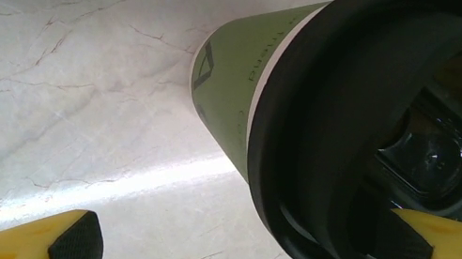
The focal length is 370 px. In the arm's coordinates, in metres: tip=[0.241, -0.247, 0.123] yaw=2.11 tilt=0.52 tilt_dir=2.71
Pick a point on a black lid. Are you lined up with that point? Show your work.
Black lid: at (381, 135)
Spot straight below the gripper: (147, 127)
Gap right in the picture ≈ 0.020 m
Gap up in the picture ≈ 0.029 m (measured in the arm's xy plane; from this camera angle, the point appears below the landing spot)
Picture right, in the arm's axes = (cos(yaw), sin(yaw)) = (cos(2.11), sin(2.11)) = (-0.513, 0.858)
Picture up, in the arm's axes = (-sin(yaw), cos(yaw)) = (-0.858, -0.513)
Move = gap right * picture right + gap up * picture up = 0.020 * (-0.513, 0.858) + 0.029 * (-0.858, -0.513) = (-0.035, 0.002) m
Goal = tip + move = (0.241, -0.247) + (-0.035, 0.002) = (0.206, -0.245) m
Distance to move = sqrt((-0.035)^2 + 0.002^2) = 0.035 m
Lined up (within 0.02 m)? 0.035 >= 0.02, so no
